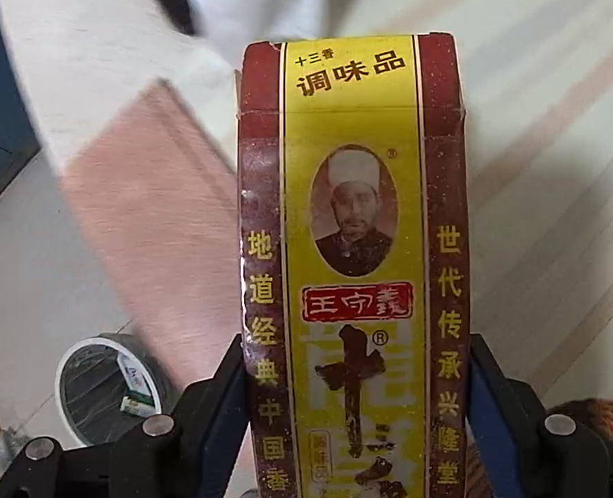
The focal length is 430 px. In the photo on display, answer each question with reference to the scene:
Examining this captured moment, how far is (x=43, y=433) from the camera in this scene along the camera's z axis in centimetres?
99.5

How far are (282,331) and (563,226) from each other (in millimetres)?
163

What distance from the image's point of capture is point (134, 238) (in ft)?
0.68

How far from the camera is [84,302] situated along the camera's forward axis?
102.5 cm

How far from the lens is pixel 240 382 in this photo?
10.2 centimetres

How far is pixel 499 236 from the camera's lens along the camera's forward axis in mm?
191

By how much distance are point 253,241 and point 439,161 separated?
50 mm

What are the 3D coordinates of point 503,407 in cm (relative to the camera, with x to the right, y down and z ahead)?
(4.1, 3.5, 8.0)

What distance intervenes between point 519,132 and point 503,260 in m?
0.07

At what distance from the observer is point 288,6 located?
0.665ft

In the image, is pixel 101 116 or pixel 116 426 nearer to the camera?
pixel 101 116

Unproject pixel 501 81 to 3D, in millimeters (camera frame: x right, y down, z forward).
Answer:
(105, -92, 201)

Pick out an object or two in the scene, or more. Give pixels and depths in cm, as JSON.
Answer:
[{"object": "striped counter", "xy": [562, 147], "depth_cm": 19.3}]

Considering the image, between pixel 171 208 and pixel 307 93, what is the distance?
127 mm

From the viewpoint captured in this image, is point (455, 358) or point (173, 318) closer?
point (455, 358)

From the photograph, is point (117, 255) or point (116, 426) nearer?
point (117, 255)

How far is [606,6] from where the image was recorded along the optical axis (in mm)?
202

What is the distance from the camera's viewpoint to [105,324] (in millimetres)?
1012
